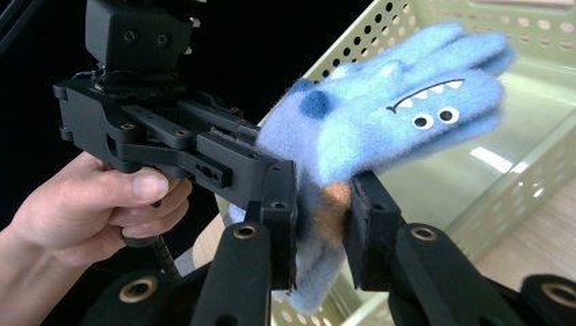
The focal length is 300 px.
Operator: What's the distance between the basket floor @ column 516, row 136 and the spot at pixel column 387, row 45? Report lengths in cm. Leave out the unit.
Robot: 15.4
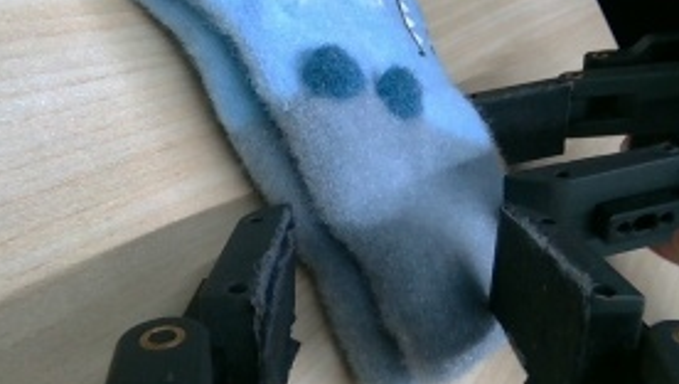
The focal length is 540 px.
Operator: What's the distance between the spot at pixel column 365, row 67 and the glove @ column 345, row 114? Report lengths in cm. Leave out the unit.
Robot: 1.3
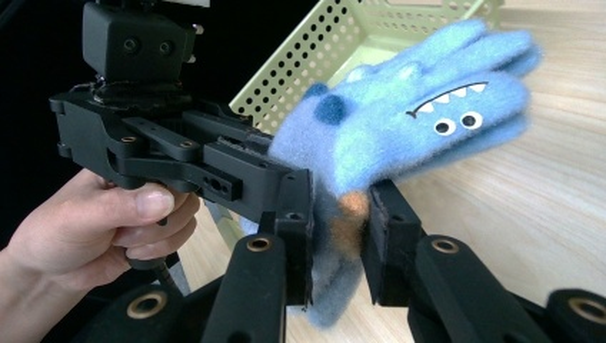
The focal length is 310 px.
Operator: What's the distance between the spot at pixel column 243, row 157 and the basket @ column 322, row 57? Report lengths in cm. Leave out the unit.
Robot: 33.2
